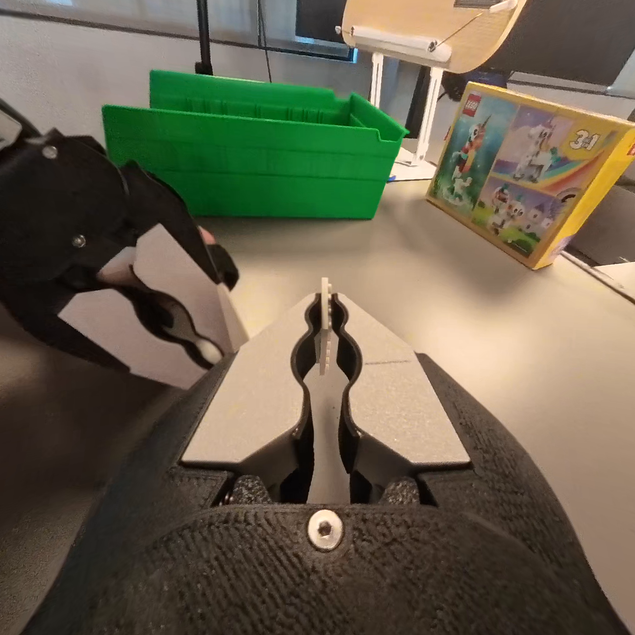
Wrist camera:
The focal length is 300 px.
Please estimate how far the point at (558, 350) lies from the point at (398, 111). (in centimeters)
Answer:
281.2
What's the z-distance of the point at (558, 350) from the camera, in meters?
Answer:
0.245
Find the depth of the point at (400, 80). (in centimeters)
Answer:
229.1
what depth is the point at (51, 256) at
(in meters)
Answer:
0.139
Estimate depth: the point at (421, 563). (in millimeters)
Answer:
45
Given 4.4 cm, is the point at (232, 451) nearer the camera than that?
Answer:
No
